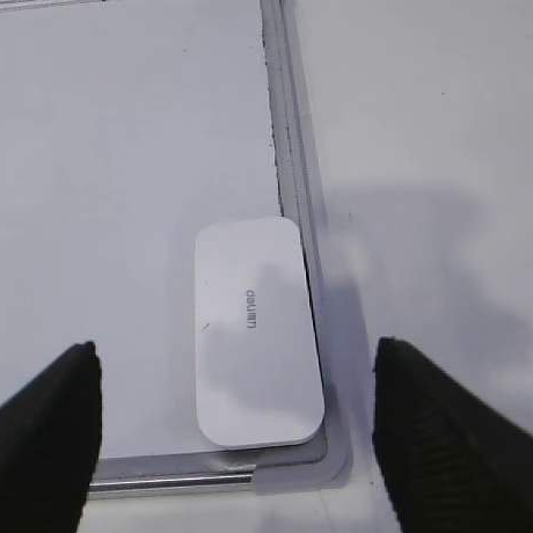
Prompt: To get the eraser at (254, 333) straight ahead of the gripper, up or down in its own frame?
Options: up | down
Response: down

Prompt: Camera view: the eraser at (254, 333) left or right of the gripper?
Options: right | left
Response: right

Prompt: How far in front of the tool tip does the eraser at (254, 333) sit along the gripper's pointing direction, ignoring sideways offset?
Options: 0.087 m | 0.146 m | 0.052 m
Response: 0.146 m

